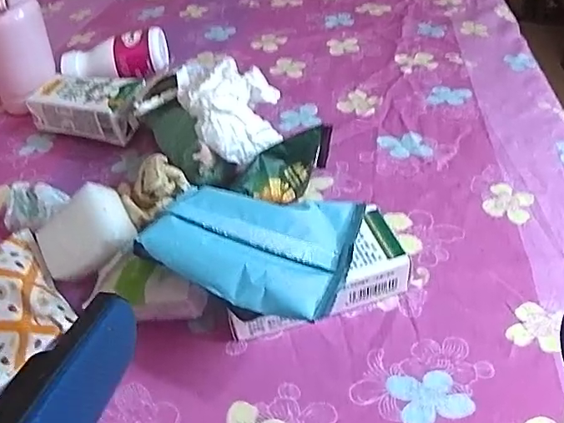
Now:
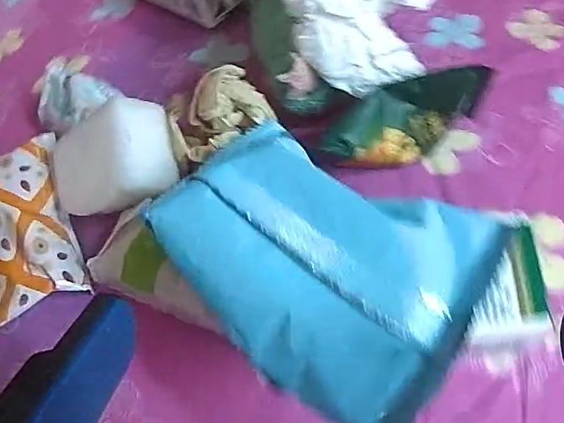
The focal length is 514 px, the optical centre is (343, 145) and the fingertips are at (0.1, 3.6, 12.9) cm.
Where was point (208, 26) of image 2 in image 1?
[121, 144]
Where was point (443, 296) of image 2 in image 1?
[332, 243]
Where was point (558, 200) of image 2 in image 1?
[398, 203]
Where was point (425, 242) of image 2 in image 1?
[312, 218]
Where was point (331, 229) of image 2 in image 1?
[256, 221]
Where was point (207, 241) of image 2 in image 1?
[182, 242]
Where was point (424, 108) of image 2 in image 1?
[291, 162]
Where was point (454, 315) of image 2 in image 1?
[341, 251]
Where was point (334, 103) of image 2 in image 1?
[228, 174]
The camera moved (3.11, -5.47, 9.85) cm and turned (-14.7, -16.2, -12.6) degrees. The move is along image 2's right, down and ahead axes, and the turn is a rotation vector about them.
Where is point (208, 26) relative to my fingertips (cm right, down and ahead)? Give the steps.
Match in image 1: (121, 144)
Lens distortion: too large to triangulate
Estimated depth ≈ 30.2 cm
Right of the camera ≈ -8.3 cm
Down from the camera ≈ -7.3 cm
Offset = (right, down, depth) - fingertips = (-8.3, -7.3, 30.2) - (0.1, 3.6, 12.9) = (-8.4, -10.9, 17.3) cm
Is that point where the fingertips would close? no
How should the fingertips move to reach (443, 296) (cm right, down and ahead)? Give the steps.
Match in image 1: (332, 243)
Lens distortion: small
Corrected for the turn = (332, 243) rotated by (14.7, 16.2, 12.6) degrees = (472, 123)
Parallax in y = 123 - 296 = -173 px
Pixels from centre = 123 - 145 = -22 px
Depth = (focal length * move down - pixels from centre * move ahead) / parallax = (514 * (-5.47) - (-22) * 9.85) / (-173) = (-2811.58 - (-216.7)) / (-173) = -2594.88 / (-173) = 15.0 cm
Right of the camera ≈ 3.0 cm
Down from the camera ≈ 4.6 cm
Offset = (right, down, depth) - fingertips = (3.0, 4.6, 15.0) - (0.1, 3.6, 12.9) = (2.9, 1.0, 2.1) cm
Is that point where the fingertips would close? no
